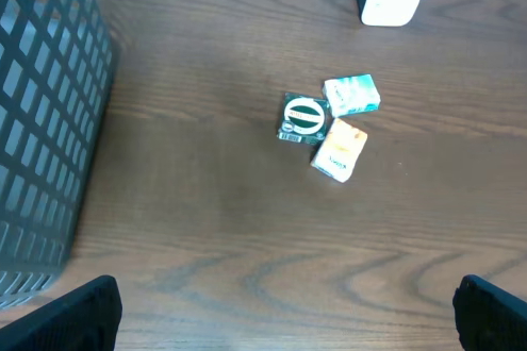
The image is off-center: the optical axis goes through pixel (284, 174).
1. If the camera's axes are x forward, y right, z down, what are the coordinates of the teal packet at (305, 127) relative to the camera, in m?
(0.474, 0.027, -0.064)
